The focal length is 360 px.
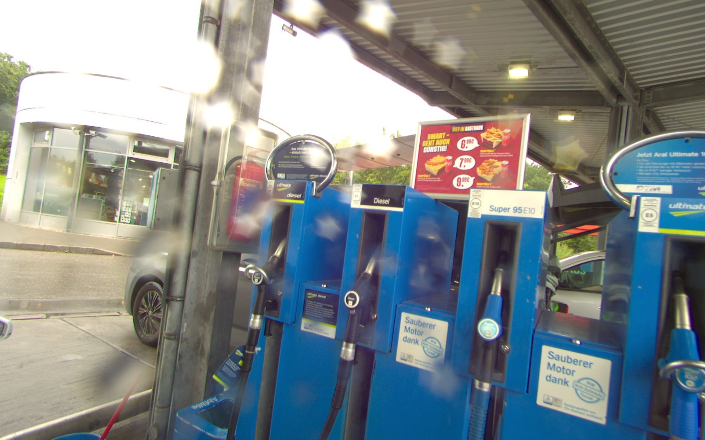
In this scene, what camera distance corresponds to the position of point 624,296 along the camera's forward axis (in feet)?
4.46

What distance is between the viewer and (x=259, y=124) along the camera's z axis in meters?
1.94

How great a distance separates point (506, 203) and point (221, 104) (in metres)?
1.59

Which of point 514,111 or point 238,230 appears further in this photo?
point 238,230

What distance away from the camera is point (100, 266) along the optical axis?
8.06 metres

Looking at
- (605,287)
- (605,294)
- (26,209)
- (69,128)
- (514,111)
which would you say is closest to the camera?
(514,111)

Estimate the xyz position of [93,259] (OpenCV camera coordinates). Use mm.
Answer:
(-6341, 705, 8817)

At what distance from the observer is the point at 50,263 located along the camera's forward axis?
7650 millimetres

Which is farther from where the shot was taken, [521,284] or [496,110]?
[521,284]

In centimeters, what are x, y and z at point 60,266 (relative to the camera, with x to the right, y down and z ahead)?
(-608, 73, 749)

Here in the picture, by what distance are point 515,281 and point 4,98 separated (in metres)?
46.0

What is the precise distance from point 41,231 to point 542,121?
49.3ft

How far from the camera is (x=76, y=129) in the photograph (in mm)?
12672

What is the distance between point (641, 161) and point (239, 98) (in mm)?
8146

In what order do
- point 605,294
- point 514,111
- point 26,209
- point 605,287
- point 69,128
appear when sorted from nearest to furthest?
point 514,111
point 605,287
point 605,294
point 69,128
point 26,209

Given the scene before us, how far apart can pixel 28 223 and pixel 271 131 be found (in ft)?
54.4

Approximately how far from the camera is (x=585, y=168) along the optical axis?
13930 millimetres

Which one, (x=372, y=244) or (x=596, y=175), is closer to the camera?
(x=372, y=244)

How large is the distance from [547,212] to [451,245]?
1.37ft

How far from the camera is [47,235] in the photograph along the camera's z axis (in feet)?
35.4

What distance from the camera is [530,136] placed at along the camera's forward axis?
4.19 ft

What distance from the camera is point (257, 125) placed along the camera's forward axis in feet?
6.38

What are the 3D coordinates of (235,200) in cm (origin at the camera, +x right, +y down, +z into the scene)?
(-58, -14, 176)
